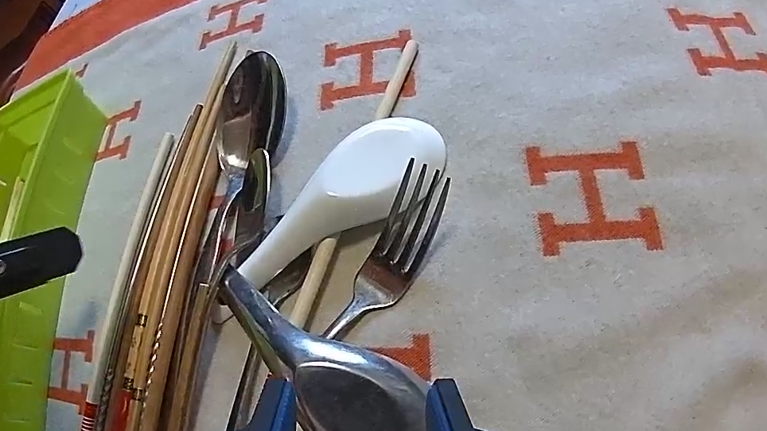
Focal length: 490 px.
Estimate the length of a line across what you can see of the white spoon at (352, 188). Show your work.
Real size ~ 9.6 cm
Edge pixels: (246, 279), (428, 124)
Size in the image = sqrt((428 - 246)**2 + (279 - 124)**2) = 239 px
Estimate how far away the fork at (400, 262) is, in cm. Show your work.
Real size ~ 2.0 cm
Edge pixels: (372, 249), (418, 271)
Size in the image = sqrt((418 - 372)**2 + (271 - 249)**2) = 51 px
Depth = focal length * real size / size in the image = 490 * 2.0 / 51 = 19.2 cm
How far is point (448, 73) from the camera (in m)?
0.201
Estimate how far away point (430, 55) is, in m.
0.207
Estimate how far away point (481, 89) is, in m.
0.192
